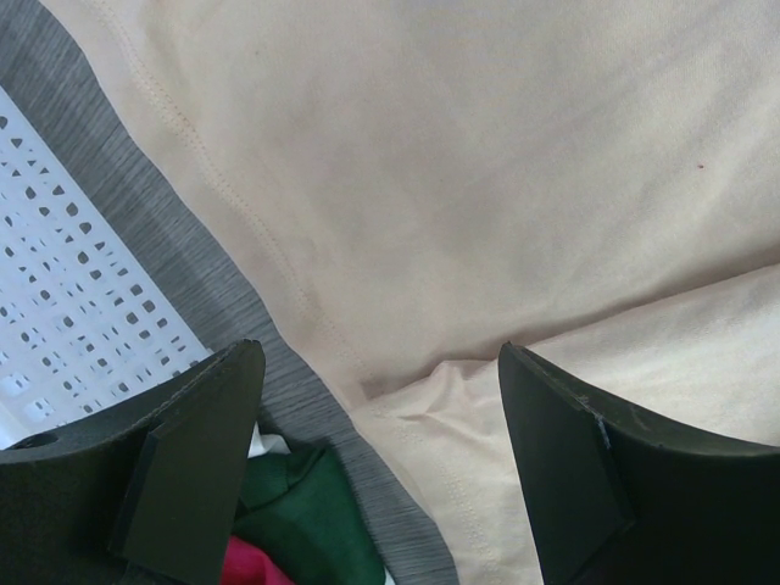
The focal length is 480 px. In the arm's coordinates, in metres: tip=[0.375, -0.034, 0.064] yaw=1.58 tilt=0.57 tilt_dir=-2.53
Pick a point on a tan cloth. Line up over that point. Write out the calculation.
Tan cloth: pixel (436, 182)
Spot straight below the gripper: (424, 292)
Gap right in the picture ~ 0.003 m
Gap up in the picture ~ 0.045 m
Picture right, in the arm's axes = (cos(yaw), sin(yaw)) = (cos(1.58), sin(1.58)) = (-0.009, 1.000)
Picture up, in the arm's axes = (-sin(yaw), cos(yaw)) = (-1.000, -0.009)
Move = gap right * picture right + gap up * picture up = 0.003 * (-0.009, 1.000) + 0.045 * (-1.000, -0.009) = (-0.045, 0.003) m
New position = tip + move = (0.375, -0.034) + (-0.045, 0.003) = (0.330, -0.031) m
Length of the move = sqrt((-0.045)**2 + 0.003**2) = 0.045 m
Already lined up (within 0.02 m)? 0.045 >= 0.02, so no
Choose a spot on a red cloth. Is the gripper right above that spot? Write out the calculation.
Red cloth: pixel (248, 566)
Spot straight below the gripper: (424, 292)
Gap right in the picture ~ -0.070 m
Gap up in the picture ~ -0.134 m
Picture right, in the arm's axes = (cos(yaw), sin(yaw)) = (cos(1.58), sin(1.58)) = (-0.009, 1.000)
Picture up, in the arm's axes = (-sin(yaw), cos(yaw)) = (-1.000, -0.009)
Move = gap right * picture right + gap up * picture up = -0.070 * (-0.009, 1.000) + (-0.134) * (-1.000, -0.009) = (0.135, -0.069) m
New position = tip + move = (0.375, -0.034) + (0.135, -0.069) = (0.510, -0.103) m
Length of the move = sqrt(0.135**2 + (-0.069)**2) = 0.152 m
Lined up (within 0.02 m)? 0.152 >= 0.02, so no
